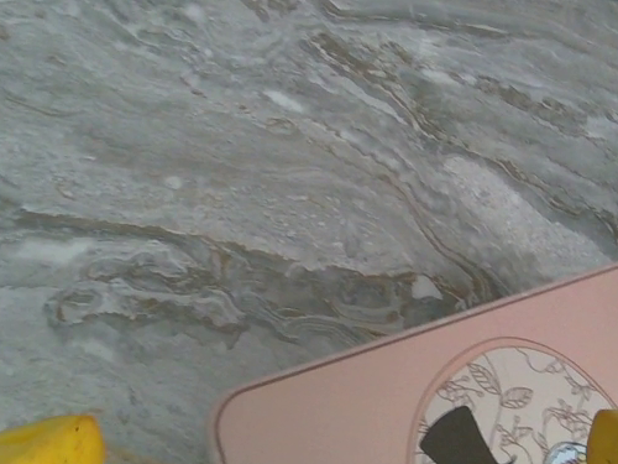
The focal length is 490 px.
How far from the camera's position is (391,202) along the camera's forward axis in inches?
13.94

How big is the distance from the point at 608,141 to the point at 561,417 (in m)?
0.356

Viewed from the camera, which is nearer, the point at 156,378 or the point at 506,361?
the point at 506,361

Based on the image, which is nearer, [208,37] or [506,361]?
[506,361]

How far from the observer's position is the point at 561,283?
0.794 feet

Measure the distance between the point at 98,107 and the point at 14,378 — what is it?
181mm

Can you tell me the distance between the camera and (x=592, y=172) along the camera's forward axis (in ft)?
1.412

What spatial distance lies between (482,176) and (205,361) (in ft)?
0.860

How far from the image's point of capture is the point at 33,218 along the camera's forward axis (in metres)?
0.282

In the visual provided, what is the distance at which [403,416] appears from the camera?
7.37 inches

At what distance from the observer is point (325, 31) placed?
1.418 ft

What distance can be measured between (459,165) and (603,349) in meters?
0.199

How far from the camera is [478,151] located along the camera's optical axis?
40.5 cm

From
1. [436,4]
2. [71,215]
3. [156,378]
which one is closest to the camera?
[156,378]

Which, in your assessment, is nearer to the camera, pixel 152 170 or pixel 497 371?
pixel 497 371

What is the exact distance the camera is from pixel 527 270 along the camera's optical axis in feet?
1.160

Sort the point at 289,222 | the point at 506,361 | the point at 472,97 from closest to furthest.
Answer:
1. the point at 506,361
2. the point at 289,222
3. the point at 472,97

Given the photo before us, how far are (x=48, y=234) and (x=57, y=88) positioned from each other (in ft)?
0.366

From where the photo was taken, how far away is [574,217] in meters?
0.395

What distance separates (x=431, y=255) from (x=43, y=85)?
285mm

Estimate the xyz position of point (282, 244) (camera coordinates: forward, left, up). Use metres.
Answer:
(0.314, 0.017, -0.008)

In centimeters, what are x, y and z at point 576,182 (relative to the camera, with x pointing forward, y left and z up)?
(41.7, -23.5, 4.3)

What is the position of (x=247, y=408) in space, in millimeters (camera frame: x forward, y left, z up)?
(176, 22, -65)
